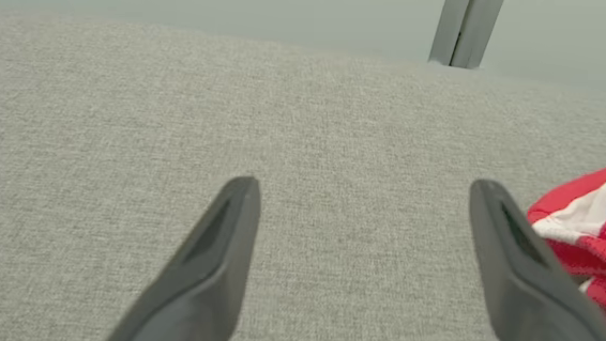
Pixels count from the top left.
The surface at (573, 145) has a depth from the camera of 308 mm.
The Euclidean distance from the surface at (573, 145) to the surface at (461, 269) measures 147 mm.
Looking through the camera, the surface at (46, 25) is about 363 mm away.
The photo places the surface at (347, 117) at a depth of 302 mm.
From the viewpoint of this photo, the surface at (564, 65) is 710 mm away.
